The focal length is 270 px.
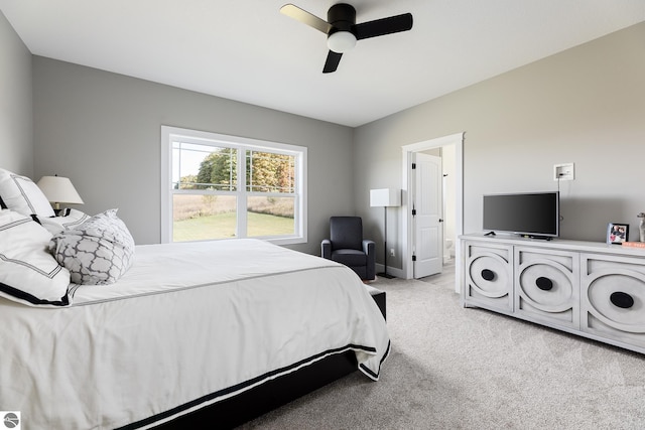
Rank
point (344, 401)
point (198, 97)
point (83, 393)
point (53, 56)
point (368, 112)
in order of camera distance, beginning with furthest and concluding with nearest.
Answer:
point (368, 112), point (198, 97), point (53, 56), point (344, 401), point (83, 393)

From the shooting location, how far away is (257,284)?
143 cm

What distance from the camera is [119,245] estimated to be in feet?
4.64

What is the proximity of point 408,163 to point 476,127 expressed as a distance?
110cm

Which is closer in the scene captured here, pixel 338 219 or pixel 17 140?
pixel 17 140

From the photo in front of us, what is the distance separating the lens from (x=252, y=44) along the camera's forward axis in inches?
101

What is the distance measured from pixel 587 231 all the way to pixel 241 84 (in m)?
4.05

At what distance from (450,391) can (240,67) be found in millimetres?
3470

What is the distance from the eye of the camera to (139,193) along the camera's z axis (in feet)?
10.8

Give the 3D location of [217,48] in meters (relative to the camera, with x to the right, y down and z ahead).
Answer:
(-1.02, -1.61, 2.65)

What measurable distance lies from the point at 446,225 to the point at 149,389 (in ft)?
21.6

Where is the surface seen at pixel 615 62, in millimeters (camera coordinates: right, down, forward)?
(2620, -1362, 2439)

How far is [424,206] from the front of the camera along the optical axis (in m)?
4.56

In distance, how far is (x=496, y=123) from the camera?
128 inches

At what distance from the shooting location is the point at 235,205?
412 cm

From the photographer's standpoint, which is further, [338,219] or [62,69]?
[338,219]

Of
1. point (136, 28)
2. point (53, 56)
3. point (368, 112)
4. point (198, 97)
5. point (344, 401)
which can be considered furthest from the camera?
point (368, 112)

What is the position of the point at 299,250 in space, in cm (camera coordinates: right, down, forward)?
(-38, 60, 461)

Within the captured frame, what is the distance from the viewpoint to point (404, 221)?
439 cm

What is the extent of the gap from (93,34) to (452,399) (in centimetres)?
400

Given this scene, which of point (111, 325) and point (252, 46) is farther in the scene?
point (252, 46)

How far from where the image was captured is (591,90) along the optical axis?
2.58 meters

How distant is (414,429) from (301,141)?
13.3 ft
